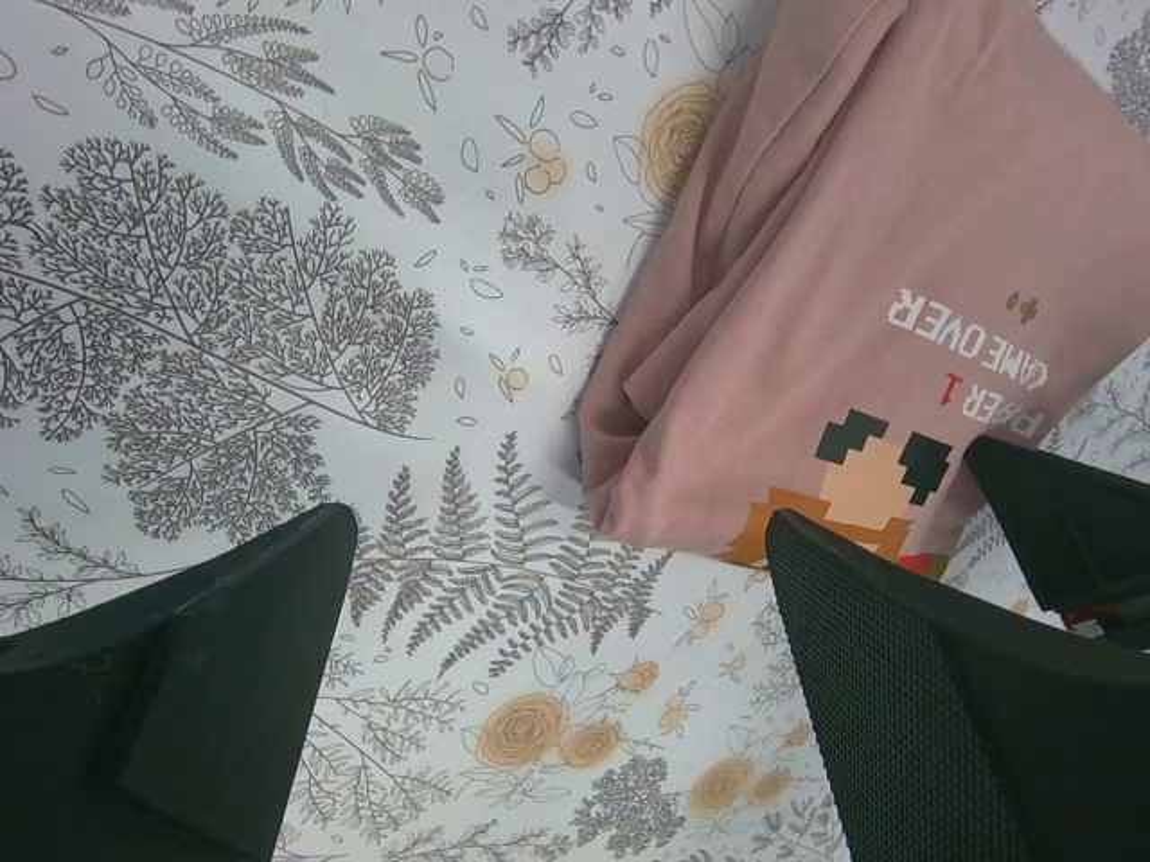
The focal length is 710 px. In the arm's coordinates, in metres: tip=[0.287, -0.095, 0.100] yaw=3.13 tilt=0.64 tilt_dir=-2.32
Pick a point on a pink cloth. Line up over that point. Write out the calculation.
Pink cloth: at (895, 270)
Spot straight below the gripper: (433, 392)
Offset right in the picture ≈ 0.165 m
Offset up in the picture ≈ 0.029 m
Picture right, in the arm's axes = (cos(yaw), sin(yaw)) = (cos(3.13), sin(3.13)) = (-1.000, 0.012)
Picture up, in the arm's axes = (-sin(yaw), cos(yaw)) = (-0.012, -1.000)
Move = offset right × picture right + offset up × picture up = 0.165 × (-1.000, 0.012) + 0.029 × (-0.012, -1.000) = (-0.165, -0.027) m
New position = tip + move = (0.287, -0.095) + (-0.165, -0.027) = (0.122, -0.122) m
Length of the move = √((-0.165)² + (-0.027)²) = 0.167 m
Lined up to begin with (within 0.02 m)? 0.167 ≥ 0.02, so no
